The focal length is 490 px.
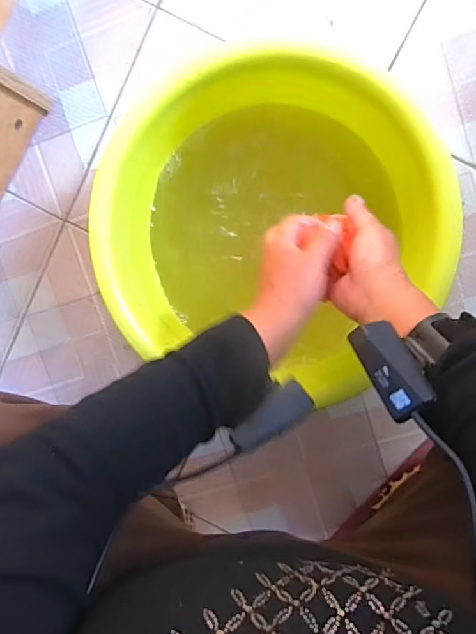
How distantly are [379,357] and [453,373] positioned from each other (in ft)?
0.168

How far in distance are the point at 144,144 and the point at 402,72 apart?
0.337 meters

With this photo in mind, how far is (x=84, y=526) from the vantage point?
0.282 m

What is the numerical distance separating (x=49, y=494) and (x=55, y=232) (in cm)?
48.9

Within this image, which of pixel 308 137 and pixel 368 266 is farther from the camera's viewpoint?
pixel 308 137

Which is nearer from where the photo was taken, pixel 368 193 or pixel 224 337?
pixel 224 337

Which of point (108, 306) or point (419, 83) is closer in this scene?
point (108, 306)

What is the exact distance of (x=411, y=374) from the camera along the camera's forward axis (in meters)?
0.328

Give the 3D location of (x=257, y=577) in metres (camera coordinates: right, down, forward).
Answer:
(0.011, 0.144, 0.267)

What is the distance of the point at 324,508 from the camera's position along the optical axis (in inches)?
27.42

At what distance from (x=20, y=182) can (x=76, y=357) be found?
25.6 cm

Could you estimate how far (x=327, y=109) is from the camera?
534 mm

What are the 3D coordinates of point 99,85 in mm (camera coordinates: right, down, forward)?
(-184, -308, 650)

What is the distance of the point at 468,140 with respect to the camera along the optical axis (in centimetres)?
61.1

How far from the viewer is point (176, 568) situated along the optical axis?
0.274 meters

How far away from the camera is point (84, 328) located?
69.8cm

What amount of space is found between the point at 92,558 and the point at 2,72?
508mm

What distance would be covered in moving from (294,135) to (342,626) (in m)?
0.481

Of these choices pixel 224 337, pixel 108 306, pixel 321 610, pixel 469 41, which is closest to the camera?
pixel 321 610

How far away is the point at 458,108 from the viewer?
0.607 m

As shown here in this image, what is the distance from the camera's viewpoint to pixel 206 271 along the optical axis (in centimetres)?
63.6

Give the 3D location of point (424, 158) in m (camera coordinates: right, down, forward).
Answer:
(0.185, -0.157, 0.482)

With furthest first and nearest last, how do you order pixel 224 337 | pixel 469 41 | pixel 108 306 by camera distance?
pixel 469 41 > pixel 108 306 > pixel 224 337
